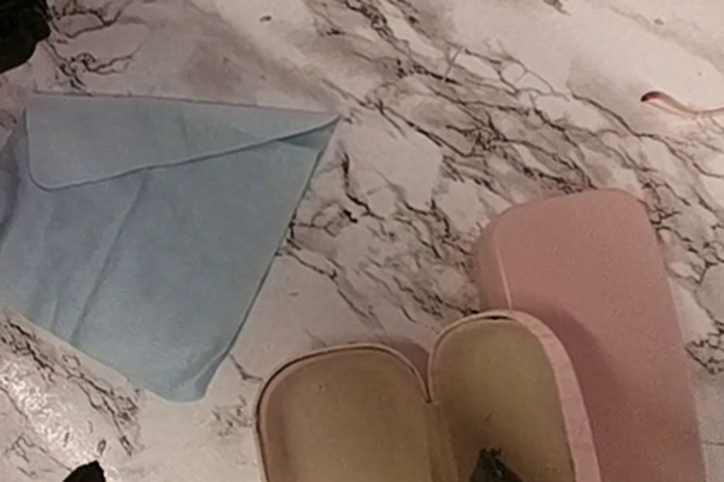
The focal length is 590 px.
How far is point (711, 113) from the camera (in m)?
0.232
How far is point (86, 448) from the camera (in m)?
0.205
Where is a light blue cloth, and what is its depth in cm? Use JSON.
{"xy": [142, 212], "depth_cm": 23.3}
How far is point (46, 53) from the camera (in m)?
0.262
